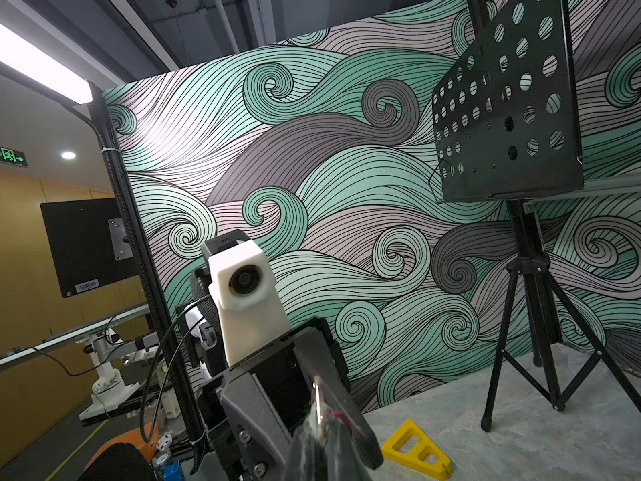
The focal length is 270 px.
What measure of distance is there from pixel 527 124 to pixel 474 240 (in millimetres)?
425

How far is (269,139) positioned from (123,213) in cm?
41.1

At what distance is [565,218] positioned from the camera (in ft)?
2.332

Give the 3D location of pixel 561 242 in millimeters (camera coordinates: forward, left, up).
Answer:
(735, -648, -6)

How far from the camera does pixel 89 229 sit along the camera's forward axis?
84.0cm

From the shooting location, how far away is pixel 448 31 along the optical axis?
0.741 metres

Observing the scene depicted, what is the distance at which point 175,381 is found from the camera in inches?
27.54

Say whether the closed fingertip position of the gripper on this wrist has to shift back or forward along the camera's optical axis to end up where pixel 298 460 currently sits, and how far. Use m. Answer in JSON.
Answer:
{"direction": "back", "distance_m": 0.026}

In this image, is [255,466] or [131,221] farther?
[131,221]

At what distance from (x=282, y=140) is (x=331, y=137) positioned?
0.133 m

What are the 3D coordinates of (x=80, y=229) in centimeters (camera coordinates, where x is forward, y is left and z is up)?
(82.5, 74.7, 3.2)

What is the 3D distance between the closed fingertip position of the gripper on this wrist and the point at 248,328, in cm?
10.0

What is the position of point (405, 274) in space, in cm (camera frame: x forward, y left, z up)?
(75.9, -23.6, -8.9)

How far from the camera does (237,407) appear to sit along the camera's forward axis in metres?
0.153

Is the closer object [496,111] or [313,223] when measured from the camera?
[496,111]

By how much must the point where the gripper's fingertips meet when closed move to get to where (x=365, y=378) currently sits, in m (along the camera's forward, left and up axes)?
(0.674, -0.122, -0.313)

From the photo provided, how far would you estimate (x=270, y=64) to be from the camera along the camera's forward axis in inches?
27.72

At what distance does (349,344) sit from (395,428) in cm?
20.7

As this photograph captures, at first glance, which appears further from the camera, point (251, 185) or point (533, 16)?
point (251, 185)

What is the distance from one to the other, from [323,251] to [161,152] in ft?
1.608

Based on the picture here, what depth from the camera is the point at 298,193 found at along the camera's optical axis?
2.384ft

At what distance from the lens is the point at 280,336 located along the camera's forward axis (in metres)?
0.196

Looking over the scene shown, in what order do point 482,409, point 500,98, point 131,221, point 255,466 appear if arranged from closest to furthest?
point 255,466 < point 500,98 < point 482,409 < point 131,221

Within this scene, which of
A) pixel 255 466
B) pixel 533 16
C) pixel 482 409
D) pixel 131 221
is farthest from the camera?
pixel 131 221

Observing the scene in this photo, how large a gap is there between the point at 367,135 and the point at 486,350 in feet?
2.171

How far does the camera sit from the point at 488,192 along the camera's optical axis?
51.6cm

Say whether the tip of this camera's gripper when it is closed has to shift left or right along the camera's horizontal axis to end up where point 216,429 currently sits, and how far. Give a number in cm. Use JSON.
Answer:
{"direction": "left", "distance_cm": 7.1}
